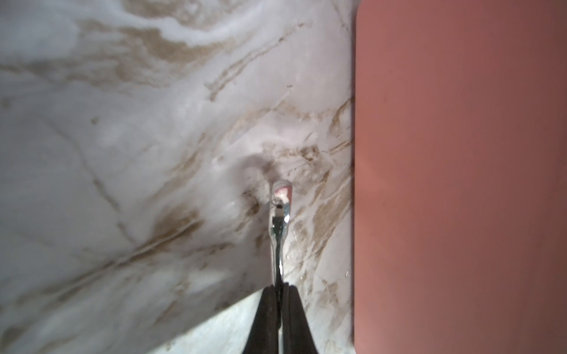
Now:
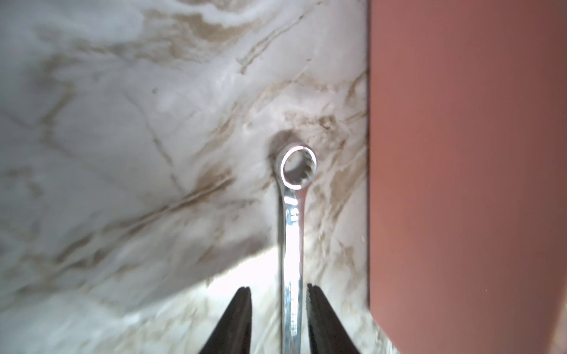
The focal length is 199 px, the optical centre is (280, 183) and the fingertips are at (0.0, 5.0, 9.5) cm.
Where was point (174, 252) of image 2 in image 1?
[123, 316]
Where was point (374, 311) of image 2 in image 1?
[358, 346]
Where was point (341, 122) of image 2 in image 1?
[324, 153]
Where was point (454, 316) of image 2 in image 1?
out of view
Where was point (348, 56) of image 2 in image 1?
[332, 83]
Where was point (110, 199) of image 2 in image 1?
[27, 260]
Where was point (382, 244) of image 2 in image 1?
[369, 281]
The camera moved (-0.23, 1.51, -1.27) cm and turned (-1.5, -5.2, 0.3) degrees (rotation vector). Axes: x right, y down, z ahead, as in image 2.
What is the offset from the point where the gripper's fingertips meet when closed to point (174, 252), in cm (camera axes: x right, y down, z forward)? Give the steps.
In image 1: (123, 316)
Lens distortion: small
With the camera's turn undone = (123, 316) rotated by (1.5, 5.2, -0.3) degrees = (153, 301)
Disparity in y = 301 - 252 = 49 px
Pixels from centre = 301 - 183 = 118 px
Depth = (focal length × move down - pixels from centre × move ahead) / disparity = (199 × 1.51 - 118 × (-1.27)) / 49 = (300.49 - (-149.86)) / 49 = 450.35 / 49 = 9.2 cm
Right of the camera ≈ -4.9 cm
Down from the camera ≈ 3.0 cm
From the fingertips = (right, down, depth) - fingertips = (-4.9, 3.0, 9.2) - (0.0, 5.0, 9.5) = (-4.9, -2.0, -0.3) cm
Between the fingers? no
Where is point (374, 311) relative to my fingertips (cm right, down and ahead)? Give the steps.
In image 1: (358, 346)
Lens distortion: small
With the camera's turn undone = (358, 346) rotated by (1.5, 5.2, -0.3) degrees = (379, 343)
Disparity in y = 343 - 311 = 32 px
Pixels from centre = 343 - 183 = 160 px
Depth = (focal length × move down - pixels from centre × move ahead) / disparity = (199 × 1.51 - 160 × (-1.27)) / 32 = (300.49 - (-203.2)) / 32 = 503.69 / 32 = 15.7 cm
Right of the camera ≈ 7.4 cm
Down from the camera ≈ 9.4 cm
From the fingertips = (right, down, depth) - fingertips = (7.4, 9.4, 15.7) - (0.0, 5.0, 9.5) = (7.4, 4.4, 6.2) cm
Between the fingers? no
